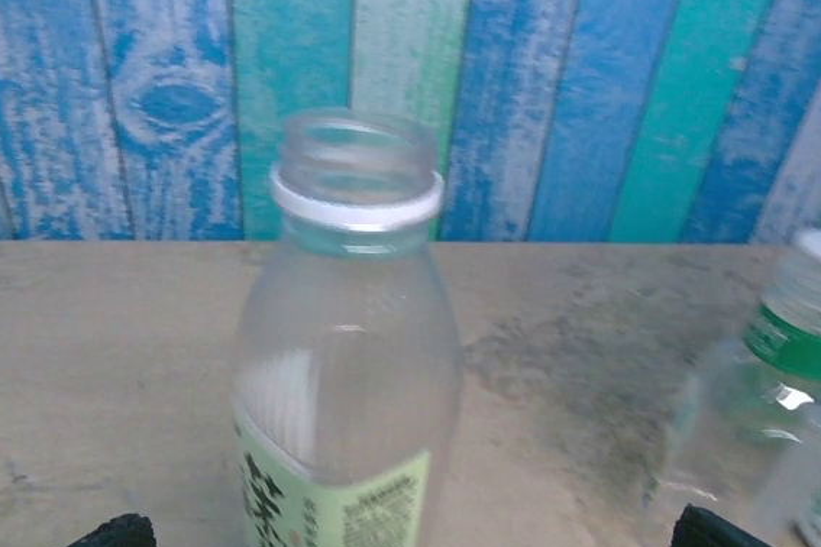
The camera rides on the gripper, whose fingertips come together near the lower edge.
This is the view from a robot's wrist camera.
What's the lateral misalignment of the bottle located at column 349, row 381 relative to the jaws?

Left: 1.5 cm

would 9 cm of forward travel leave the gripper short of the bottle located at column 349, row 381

No

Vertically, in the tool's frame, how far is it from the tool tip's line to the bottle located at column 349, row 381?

Up: 0.2 cm

